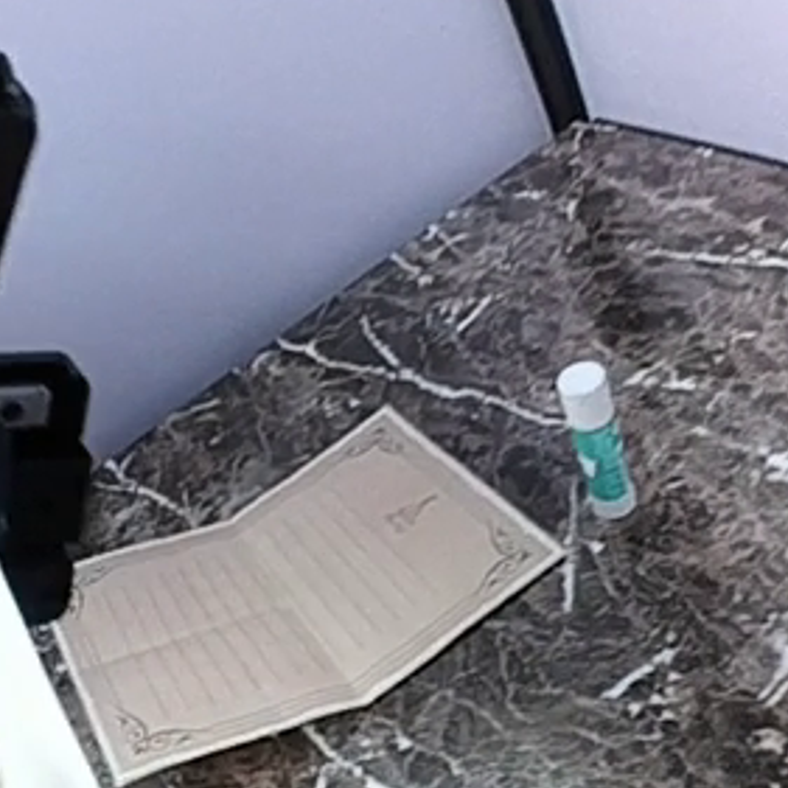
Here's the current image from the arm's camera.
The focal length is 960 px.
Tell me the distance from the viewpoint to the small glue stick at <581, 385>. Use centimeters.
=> 42.9 centimeters
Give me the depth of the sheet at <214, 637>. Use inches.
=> 20.2 inches
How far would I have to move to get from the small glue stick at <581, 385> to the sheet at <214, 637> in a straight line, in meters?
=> 0.235 meters
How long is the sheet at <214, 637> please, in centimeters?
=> 25.0 centimeters
